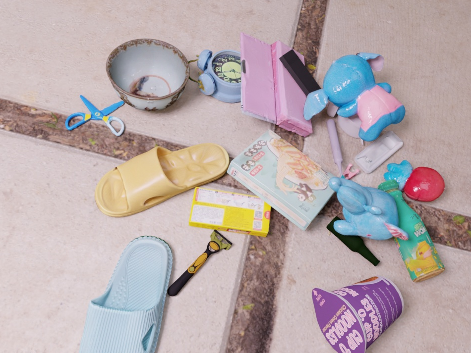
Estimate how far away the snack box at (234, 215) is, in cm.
87.9
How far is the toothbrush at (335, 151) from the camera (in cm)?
98.1
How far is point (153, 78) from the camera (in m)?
0.893
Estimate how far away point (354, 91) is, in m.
0.928
